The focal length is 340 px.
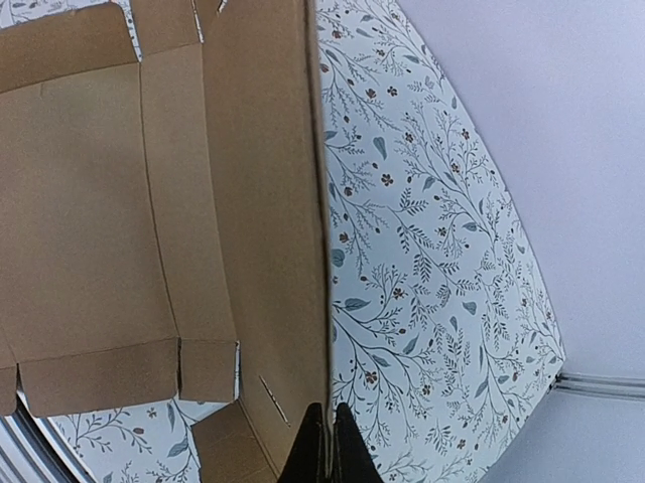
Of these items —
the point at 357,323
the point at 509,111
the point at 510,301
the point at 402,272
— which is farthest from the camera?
the point at 510,301

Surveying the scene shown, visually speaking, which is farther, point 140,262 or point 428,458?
point 428,458

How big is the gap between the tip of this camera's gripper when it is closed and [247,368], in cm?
19.4

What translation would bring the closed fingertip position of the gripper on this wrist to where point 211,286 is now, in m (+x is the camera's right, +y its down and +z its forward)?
(-0.098, -0.012, 0.190)

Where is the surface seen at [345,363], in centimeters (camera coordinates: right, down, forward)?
(2.4, 14.0, 37.0)

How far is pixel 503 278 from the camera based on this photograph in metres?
0.495

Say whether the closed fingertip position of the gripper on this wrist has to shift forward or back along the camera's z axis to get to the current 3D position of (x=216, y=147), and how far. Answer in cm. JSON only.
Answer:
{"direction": "forward", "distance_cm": 14.8}

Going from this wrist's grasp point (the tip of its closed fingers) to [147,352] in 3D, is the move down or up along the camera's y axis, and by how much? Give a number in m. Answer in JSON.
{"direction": "down", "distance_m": 0.048}

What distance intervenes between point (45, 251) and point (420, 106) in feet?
1.654

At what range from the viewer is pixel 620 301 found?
416 mm

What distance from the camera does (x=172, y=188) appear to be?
0.859 ft

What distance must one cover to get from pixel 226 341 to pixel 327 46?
0.395m

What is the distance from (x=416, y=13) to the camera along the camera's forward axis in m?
0.494

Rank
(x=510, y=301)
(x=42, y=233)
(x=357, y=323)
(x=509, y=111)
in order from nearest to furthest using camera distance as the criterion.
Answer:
(x=42, y=233) < (x=357, y=323) < (x=509, y=111) < (x=510, y=301)

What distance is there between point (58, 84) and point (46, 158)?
67 mm

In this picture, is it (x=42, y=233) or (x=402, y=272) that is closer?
(x=42, y=233)

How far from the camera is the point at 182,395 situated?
255 millimetres

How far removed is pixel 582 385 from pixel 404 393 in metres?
0.453

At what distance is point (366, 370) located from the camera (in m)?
0.377

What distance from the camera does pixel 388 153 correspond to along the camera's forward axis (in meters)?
0.436

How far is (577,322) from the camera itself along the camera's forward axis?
0.509 m

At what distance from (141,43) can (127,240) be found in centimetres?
16.6

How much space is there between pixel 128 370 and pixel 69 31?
288mm

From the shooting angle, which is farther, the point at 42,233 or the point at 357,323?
the point at 357,323

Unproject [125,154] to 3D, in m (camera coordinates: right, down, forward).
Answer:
(-0.165, -0.071, 0.248)

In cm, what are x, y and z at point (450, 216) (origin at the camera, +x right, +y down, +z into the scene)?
(17.9, -3.2, 46.4)

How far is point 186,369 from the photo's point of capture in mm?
268
